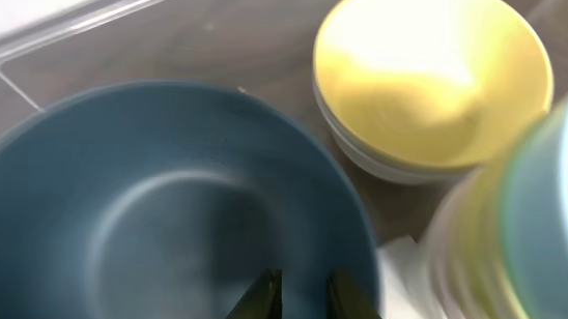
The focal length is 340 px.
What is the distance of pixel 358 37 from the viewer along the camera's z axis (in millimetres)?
199

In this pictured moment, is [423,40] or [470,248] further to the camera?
[423,40]

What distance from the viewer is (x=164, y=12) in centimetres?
30.1

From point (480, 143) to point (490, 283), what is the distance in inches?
5.12

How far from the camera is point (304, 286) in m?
0.124

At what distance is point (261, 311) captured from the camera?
0.069 metres

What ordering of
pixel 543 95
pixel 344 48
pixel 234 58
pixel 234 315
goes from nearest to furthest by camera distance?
pixel 234 315, pixel 543 95, pixel 344 48, pixel 234 58

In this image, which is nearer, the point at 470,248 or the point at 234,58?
the point at 470,248

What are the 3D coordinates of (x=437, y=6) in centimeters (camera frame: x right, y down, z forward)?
(9.0, -8.9, 19.3)

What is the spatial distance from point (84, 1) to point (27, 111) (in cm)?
11.6

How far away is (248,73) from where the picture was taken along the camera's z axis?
0.873ft

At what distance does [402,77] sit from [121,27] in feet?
0.790

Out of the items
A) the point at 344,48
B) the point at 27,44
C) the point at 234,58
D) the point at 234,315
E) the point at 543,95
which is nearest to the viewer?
the point at 234,315

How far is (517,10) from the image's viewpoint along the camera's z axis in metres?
0.274

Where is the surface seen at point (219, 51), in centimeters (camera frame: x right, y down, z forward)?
(-5.3, -8.8, 27.8)

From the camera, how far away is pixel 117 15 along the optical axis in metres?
0.304

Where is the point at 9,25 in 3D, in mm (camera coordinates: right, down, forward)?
(-239, -117, 302)

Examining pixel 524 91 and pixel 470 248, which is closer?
pixel 470 248

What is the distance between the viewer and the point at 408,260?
19.1cm

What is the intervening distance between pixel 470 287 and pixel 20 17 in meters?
0.384

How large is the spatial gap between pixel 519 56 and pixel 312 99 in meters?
0.130

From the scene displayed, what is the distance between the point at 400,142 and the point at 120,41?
0.244 metres

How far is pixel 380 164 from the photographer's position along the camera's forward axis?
165 mm
